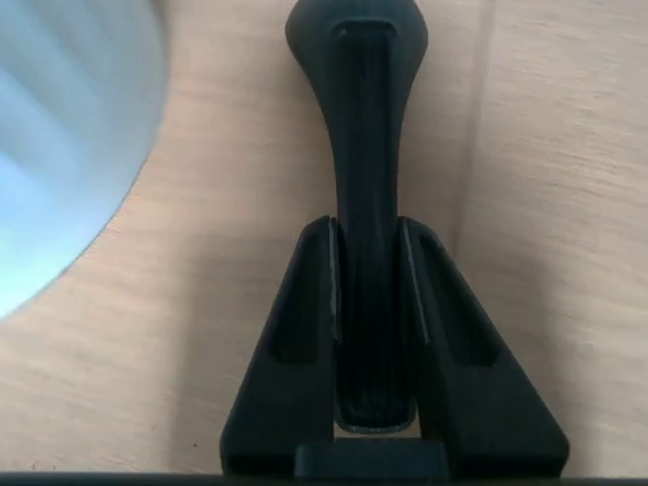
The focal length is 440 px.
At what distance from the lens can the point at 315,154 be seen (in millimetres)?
147

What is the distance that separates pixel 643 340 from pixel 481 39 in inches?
4.52

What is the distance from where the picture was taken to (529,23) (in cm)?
16.1

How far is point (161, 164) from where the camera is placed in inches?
5.75

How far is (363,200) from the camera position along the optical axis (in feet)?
0.39

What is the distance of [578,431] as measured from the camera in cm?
12.0

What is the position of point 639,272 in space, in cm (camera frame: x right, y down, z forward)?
(9.9, 0.9, 13.6)

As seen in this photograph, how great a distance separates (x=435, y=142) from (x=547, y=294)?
61 mm

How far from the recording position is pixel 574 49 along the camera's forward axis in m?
0.16

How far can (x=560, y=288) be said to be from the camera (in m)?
0.13

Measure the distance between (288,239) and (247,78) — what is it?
60 millimetres

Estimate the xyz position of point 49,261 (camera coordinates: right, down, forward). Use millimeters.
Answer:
(-81, 5, 132)

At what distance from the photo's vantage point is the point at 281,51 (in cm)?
15.6

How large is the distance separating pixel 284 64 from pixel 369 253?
0.08 metres

